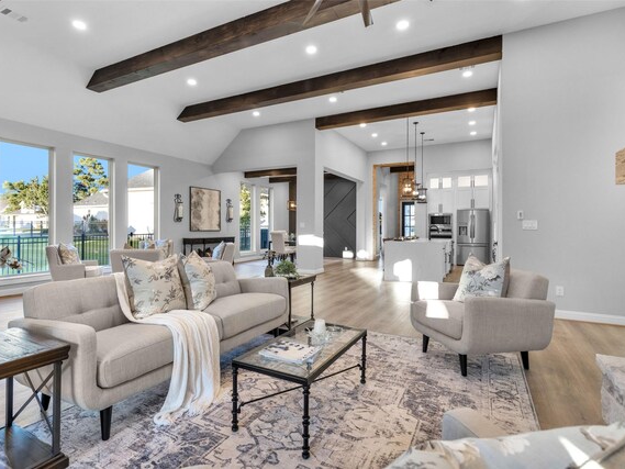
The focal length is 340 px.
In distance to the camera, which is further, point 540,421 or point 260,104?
point 260,104

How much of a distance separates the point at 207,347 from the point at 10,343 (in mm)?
1078

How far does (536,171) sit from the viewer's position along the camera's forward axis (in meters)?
4.46

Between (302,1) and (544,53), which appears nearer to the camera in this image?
(302,1)

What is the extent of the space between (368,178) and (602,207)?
7415mm

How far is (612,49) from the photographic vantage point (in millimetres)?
4128

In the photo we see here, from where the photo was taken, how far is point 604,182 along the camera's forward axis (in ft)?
13.7

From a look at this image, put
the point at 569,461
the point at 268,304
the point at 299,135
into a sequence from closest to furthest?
1. the point at 569,461
2. the point at 268,304
3. the point at 299,135

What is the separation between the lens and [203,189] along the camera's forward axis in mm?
9737

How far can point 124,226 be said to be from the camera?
764 centimetres

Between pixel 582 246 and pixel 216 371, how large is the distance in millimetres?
4415

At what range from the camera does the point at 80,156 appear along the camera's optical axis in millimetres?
6958

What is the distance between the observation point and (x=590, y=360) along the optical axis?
10.00 feet

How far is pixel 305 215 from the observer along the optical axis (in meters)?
8.05

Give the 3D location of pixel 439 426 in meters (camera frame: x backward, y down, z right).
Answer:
(-1.99, 1.10, 0.73)

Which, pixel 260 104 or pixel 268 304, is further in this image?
pixel 260 104

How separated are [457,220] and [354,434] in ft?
28.6

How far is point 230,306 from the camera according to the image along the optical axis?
9.37ft

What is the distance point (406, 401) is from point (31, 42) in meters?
6.50

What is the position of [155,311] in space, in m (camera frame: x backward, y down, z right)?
(-2.49, 0.56, -1.15)

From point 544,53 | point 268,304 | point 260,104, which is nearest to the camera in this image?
point 268,304

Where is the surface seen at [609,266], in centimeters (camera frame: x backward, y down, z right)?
(-415, 37, 348)

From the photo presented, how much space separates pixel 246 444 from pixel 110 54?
574 cm
